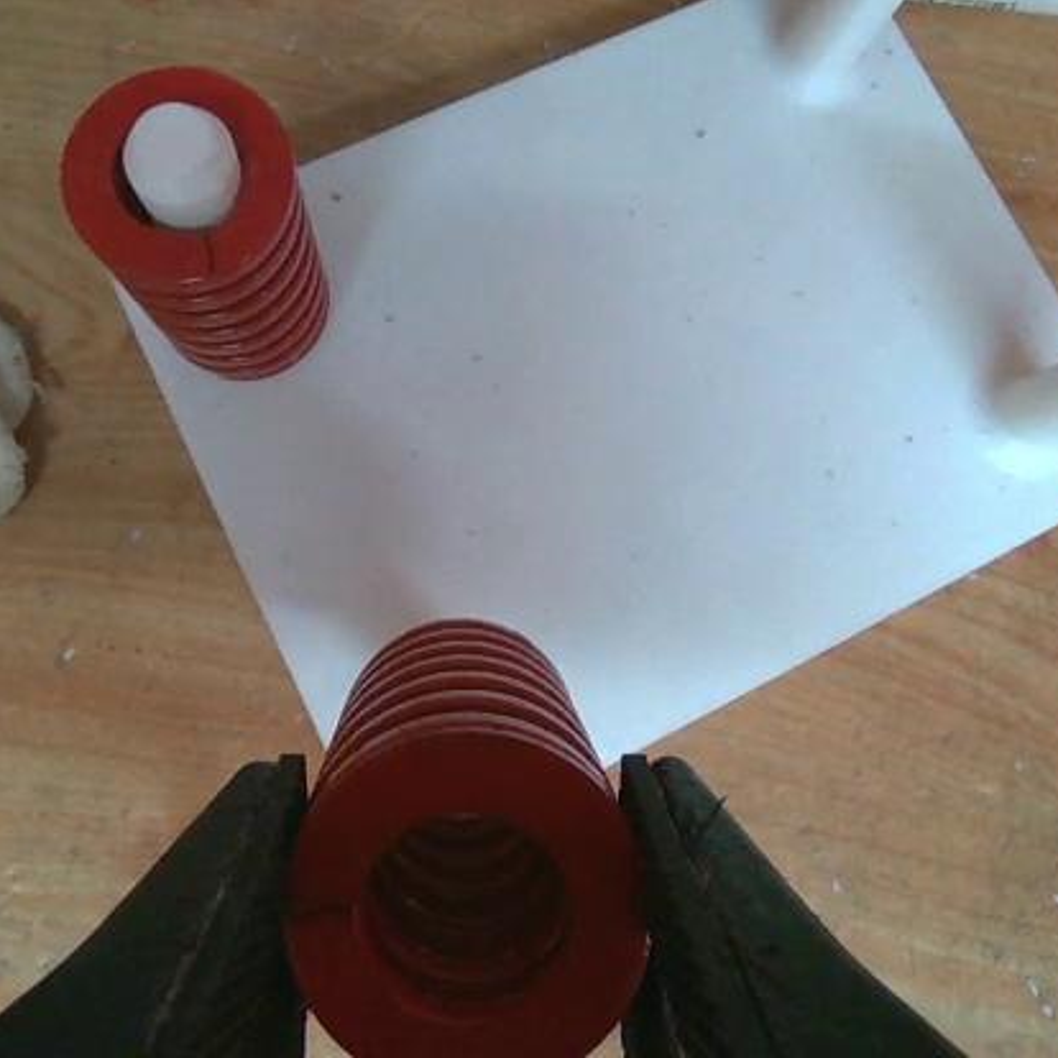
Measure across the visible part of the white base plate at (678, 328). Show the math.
True size ≈ 15.8 cm
Opposite edges: (249, 579), (989, 181)
Size in pixels = sqrt((989 - 249)^2 + (579 - 181)^2) = 840 px
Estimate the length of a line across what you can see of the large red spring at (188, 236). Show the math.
True size ≈ 2.9 cm
Opposite edges: (126, 290), (289, 151)
Size in pixels = sqrt((289 - 126)^2 + (290 - 151)^2) = 214 px
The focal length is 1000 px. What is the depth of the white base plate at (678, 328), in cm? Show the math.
Distance = focal length * true size / size in pixels = 1000 * 15.8 / 840 = 18.8 cm
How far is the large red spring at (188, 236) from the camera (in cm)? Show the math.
Distance = focal length * true size / size in pixels = 1000 * 2.9 / 214 = 13.6 cm
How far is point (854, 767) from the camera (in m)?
0.185
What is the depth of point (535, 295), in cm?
18.2
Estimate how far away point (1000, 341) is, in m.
0.185
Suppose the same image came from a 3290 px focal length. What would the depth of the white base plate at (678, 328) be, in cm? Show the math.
Distance = focal length * true size / size in pixels = 3290 * 15.8 / 840 = 61.9 cm
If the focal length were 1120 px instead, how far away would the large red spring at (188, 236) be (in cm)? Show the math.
Distance = focal length * true size / size in pixels = 1120 * 2.9 / 214 = 15.2 cm
